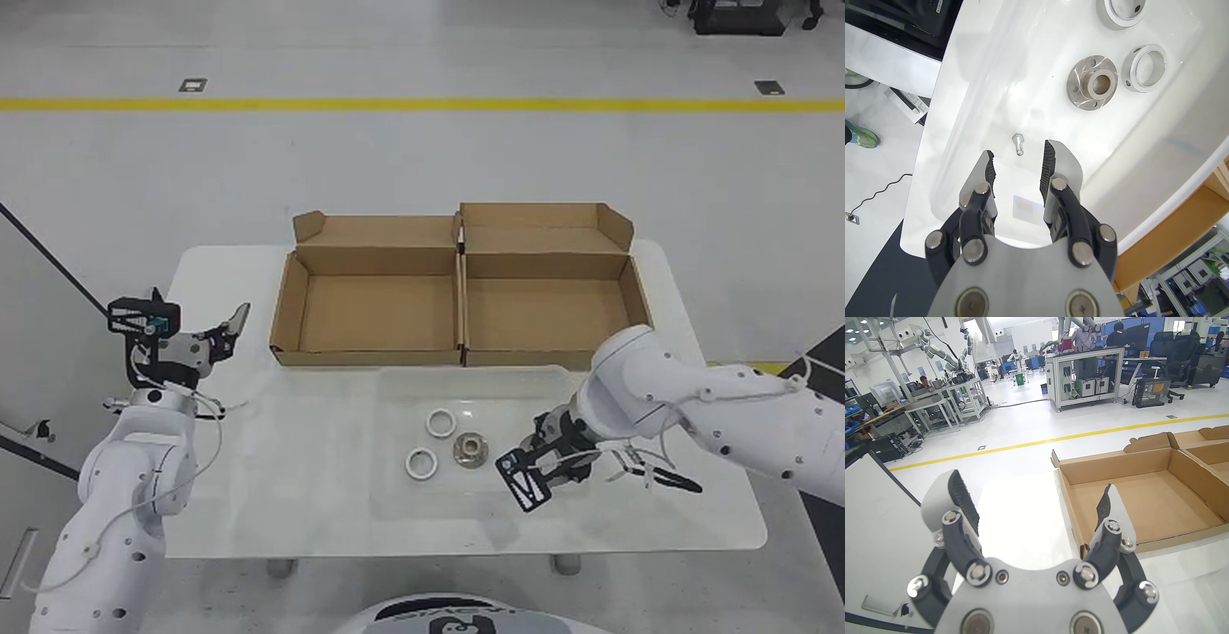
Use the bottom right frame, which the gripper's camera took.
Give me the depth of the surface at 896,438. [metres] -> about 2.440 m
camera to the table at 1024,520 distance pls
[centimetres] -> about 35.3 cm
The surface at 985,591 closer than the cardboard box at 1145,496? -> yes
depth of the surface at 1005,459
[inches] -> about 74.3 in
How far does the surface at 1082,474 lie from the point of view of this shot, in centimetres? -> about 40.1 cm
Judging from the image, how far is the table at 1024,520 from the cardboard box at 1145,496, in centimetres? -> about 30.0 cm
